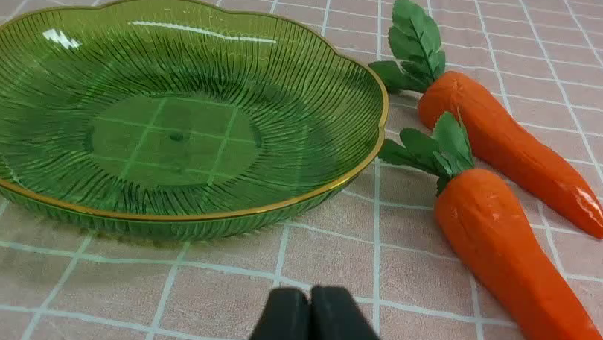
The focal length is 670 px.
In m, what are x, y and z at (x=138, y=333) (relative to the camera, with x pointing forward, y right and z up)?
(0.292, -0.070, -0.071)

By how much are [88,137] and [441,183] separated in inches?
8.29

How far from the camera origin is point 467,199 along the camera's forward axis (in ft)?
1.15

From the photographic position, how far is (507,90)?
1.732 feet

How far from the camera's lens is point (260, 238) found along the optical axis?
0.35m

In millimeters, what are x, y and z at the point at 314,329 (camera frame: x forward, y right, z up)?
(100, 2, -23)

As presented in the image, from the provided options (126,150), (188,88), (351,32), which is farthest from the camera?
(351,32)

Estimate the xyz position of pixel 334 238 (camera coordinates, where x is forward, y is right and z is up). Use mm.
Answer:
(359, 18, -36)

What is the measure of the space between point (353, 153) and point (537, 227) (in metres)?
0.11

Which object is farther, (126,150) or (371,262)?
(126,150)

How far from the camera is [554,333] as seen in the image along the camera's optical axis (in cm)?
29.9

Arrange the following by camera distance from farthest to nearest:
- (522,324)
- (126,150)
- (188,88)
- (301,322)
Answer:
1. (188,88)
2. (126,150)
3. (522,324)
4. (301,322)

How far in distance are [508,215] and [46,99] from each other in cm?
28.5

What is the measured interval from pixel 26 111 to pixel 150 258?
0.15m

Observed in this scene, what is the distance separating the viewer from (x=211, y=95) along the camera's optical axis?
457 mm

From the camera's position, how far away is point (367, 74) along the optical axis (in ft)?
1.43

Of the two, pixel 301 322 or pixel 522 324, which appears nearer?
pixel 301 322

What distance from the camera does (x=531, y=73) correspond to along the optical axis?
22.00 inches

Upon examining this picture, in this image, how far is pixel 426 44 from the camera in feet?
1.55

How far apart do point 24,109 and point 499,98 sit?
33.8cm

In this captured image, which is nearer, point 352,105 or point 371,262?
point 371,262

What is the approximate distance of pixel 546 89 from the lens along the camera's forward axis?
0.54 metres

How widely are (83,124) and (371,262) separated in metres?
0.20
